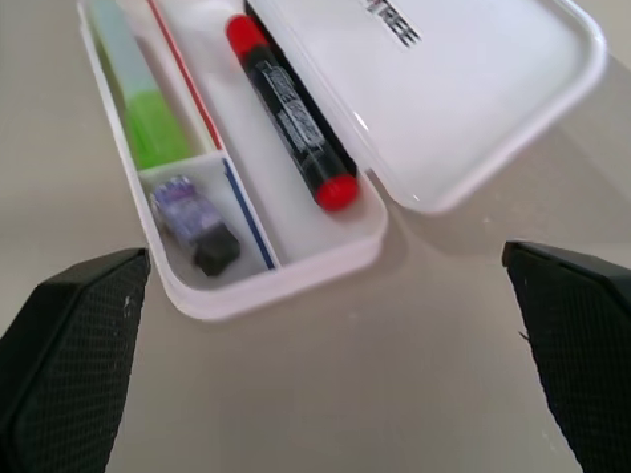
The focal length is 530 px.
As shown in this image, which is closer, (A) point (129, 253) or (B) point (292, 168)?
(A) point (129, 253)

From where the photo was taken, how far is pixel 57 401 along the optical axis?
62 mm

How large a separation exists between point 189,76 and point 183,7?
0.066 metres

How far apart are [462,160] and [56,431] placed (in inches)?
6.33

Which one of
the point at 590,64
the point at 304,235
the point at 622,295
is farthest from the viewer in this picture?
the point at 304,235

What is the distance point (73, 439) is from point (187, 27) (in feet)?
0.823

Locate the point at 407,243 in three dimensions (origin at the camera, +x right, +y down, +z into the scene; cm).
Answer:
(3.6, 0.3, 21.0)

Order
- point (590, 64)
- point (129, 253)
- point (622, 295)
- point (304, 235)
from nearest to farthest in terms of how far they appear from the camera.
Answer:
point (622, 295)
point (129, 253)
point (590, 64)
point (304, 235)

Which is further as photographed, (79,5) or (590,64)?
(79,5)

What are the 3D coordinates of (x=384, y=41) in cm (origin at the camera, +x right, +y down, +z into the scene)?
(2.9, -8.1, 21.8)

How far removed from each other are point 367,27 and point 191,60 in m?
0.092

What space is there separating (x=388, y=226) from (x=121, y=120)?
0.128 metres

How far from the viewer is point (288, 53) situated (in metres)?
0.254

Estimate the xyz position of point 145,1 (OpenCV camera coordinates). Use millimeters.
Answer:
(-91, -126, 271)

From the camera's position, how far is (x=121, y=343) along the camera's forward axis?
0.086 m

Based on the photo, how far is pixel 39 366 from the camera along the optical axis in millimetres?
60

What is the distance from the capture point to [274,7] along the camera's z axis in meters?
0.266

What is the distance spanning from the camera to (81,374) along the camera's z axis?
69mm

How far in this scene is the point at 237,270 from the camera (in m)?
0.195

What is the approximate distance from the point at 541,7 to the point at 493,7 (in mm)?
17

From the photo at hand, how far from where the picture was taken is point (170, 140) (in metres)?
0.210

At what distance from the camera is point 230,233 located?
0.191m

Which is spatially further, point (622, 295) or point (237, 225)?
point (237, 225)
